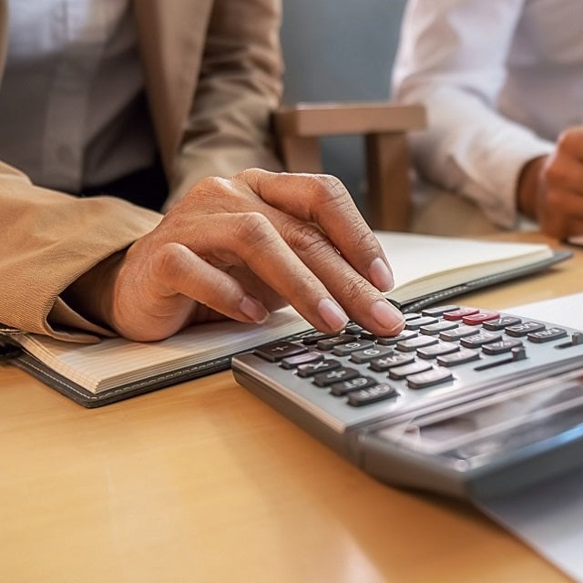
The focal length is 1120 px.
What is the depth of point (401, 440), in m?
0.343
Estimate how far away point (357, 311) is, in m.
0.436
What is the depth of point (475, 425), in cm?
34.9
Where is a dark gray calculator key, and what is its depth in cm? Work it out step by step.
Position in the image: (372, 394)
Edge pixels: (348, 400), (395, 389)
Size in pixels = sqrt((395 - 348)**2 + (400 - 389)**2) = 48 px
Real size ~ 1.6 cm
Distance from the camera = focal length * real size / size in pixels = 1120 * 1.6 / 48 = 37.3 cm
